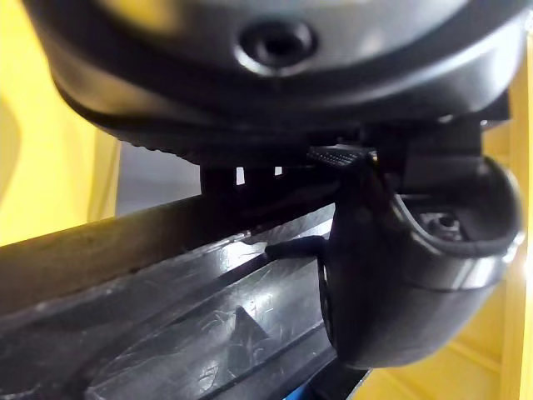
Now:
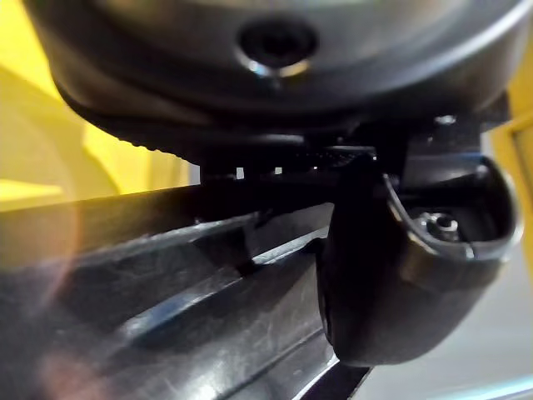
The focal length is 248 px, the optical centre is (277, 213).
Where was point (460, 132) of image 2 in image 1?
on the gripper
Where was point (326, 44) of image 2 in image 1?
on the gripper
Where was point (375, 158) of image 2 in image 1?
on the gripper
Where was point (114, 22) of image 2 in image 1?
on the gripper
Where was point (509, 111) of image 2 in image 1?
on the gripper
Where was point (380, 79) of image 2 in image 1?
moved
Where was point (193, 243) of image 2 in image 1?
[125, 257]
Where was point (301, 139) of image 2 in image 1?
on the gripper
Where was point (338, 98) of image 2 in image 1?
on the gripper
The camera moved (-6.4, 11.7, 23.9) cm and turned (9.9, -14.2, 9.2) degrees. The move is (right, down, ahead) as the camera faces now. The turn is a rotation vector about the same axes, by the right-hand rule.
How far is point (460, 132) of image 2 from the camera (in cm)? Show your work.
Match in image 1: it moves with the camera, so can't triangulate
Depth ~ 5.5 cm
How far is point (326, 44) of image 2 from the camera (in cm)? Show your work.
Match in image 1: it moves with the camera, so can't triangulate
Depth ~ 4.4 cm
